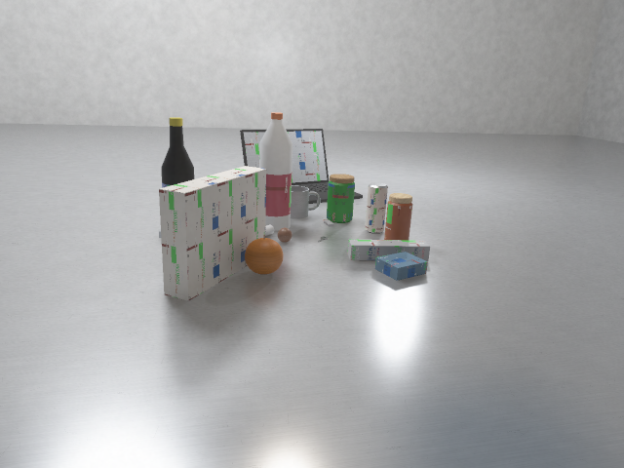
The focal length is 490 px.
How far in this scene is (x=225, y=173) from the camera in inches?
40.80

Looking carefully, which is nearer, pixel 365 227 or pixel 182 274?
pixel 182 274

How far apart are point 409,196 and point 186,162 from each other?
1.809 ft

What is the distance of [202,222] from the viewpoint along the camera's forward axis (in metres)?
0.915

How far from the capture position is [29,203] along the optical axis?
150.4 centimetres

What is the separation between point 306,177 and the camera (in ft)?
6.204

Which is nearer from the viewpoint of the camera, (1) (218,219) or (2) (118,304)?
(2) (118,304)

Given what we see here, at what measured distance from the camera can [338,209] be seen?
1430mm

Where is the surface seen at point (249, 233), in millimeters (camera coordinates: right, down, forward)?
(-138, -1, 1081)

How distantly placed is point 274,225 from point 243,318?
513 mm

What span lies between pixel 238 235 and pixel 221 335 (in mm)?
288

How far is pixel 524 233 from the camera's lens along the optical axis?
1.434m

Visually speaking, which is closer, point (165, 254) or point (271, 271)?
point (165, 254)

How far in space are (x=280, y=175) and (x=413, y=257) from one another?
0.424 meters

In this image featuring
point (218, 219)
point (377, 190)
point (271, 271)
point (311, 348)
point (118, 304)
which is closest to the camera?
point (311, 348)

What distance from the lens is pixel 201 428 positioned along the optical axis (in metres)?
0.593

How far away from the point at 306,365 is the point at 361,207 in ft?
3.167

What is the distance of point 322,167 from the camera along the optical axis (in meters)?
1.927

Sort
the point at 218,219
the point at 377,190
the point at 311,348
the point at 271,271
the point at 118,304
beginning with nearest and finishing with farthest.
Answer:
the point at 311,348 < the point at 118,304 < the point at 218,219 < the point at 271,271 < the point at 377,190

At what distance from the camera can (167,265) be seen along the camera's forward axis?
914mm

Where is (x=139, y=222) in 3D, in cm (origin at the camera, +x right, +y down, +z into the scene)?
(-47.6, -3.1, 136.6)

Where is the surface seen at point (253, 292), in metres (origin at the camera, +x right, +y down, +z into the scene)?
(-0.116, 0.114, 0.969)

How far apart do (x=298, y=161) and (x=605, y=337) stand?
1250mm
